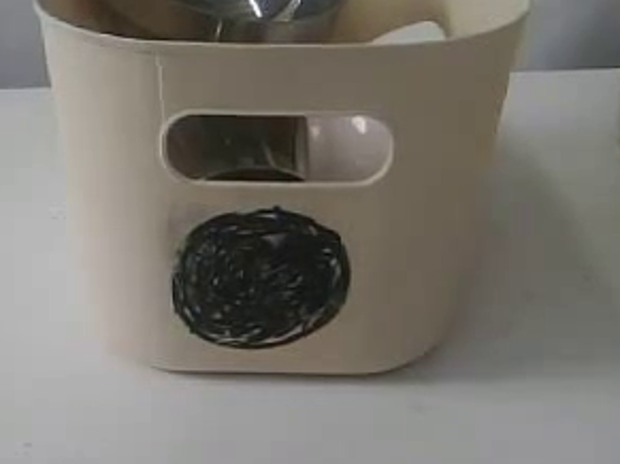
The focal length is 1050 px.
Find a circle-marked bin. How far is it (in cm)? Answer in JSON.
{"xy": [333, 273], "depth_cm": 38.8}
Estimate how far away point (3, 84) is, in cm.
74.3
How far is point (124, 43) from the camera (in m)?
0.334
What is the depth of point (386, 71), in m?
0.335
